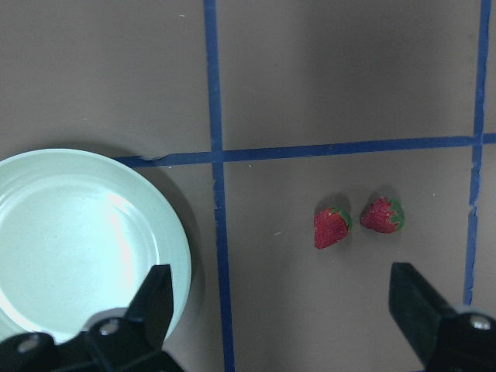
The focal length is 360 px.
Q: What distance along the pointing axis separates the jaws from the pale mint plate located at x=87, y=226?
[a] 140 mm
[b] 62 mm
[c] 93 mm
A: [a] 140 mm
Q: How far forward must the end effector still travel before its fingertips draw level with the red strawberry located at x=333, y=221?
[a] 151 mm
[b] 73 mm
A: [a] 151 mm
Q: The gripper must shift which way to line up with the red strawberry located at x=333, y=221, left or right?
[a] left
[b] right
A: [b] right
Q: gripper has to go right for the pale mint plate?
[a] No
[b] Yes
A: [a] No
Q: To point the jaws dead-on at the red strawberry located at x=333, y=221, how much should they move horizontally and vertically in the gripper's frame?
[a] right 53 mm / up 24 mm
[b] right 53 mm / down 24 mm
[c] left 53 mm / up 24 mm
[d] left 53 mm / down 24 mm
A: [b] right 53 mm / down 24 mm
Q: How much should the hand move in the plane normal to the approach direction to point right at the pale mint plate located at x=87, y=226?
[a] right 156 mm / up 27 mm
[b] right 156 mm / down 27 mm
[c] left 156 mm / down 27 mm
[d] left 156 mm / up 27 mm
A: [c] left 156 mm / down 27 mm
